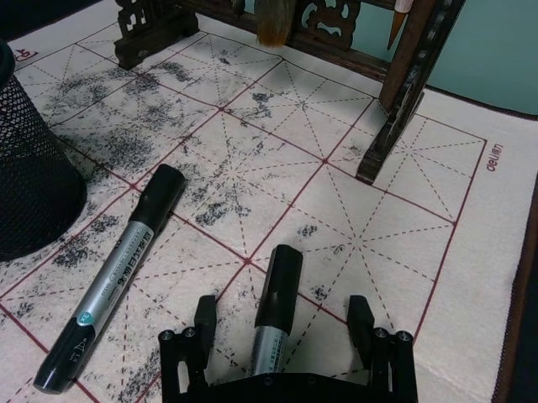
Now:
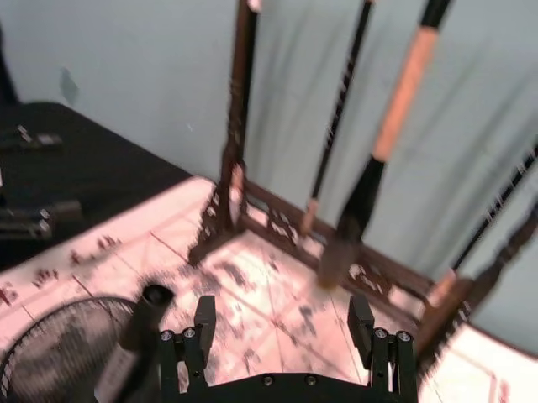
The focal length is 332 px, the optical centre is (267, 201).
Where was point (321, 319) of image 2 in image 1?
[279, 103]
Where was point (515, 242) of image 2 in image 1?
out of view
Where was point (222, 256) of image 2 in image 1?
[162, 57]
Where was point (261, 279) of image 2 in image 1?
[209, 73]
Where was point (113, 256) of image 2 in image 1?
[28, 67]
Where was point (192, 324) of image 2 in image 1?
[121, 118]
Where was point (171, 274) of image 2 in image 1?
[100, 77]
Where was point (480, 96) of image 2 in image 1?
out of view
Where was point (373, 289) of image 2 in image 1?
[330, 32]
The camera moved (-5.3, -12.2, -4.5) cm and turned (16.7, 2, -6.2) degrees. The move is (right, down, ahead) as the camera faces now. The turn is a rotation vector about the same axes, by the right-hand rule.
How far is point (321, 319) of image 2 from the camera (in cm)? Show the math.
In image 1: (279, 103)
Lens distortion: small
With the camera's turn undone = (279, 103) rotated by (-16.7, -2, 6.2) degrees = (272, 204)
Shift in y = 204 − 319 = -115 px
Pixels from centre = 204 − 201 = 3 px
Depth = (focal length × move down − pixels from centre × move ahead) / shift = (332 × (-12.2) − 3 × (-4.5)) / (-115) = (-4050.4 − (-13.5)) / (-115) = -4036.9 / (-115) = 35.1 cm
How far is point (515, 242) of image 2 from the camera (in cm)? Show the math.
In image 1: out of view, so can't triangulate
Depth ≈ 21.0 cm
